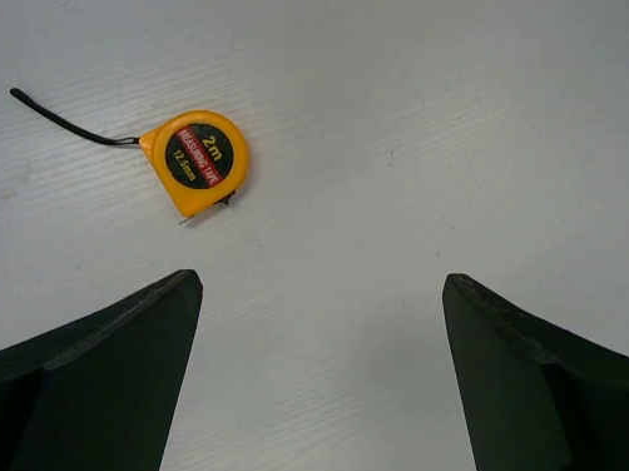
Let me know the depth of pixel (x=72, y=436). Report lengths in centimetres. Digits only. 8.3
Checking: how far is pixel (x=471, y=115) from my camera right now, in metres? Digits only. 0.326
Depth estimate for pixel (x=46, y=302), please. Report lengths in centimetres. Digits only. 30.7
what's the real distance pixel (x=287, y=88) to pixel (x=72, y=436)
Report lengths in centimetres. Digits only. 26.7
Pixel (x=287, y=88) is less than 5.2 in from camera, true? No
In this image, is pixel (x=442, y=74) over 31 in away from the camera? No
